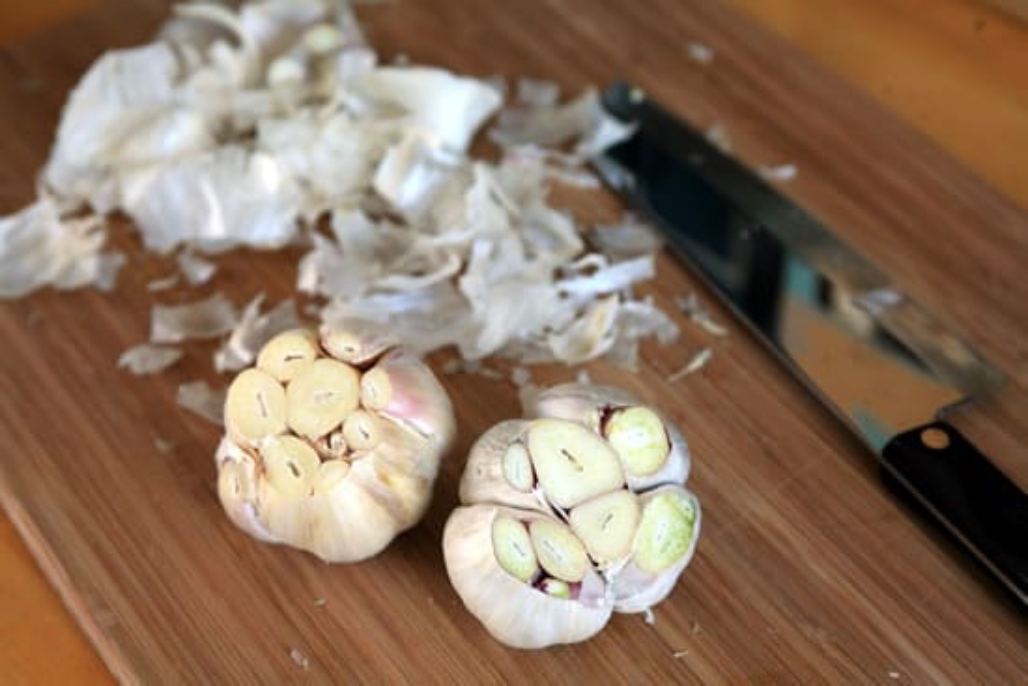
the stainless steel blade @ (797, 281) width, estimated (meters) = 0.030
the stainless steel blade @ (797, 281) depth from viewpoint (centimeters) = 45.1
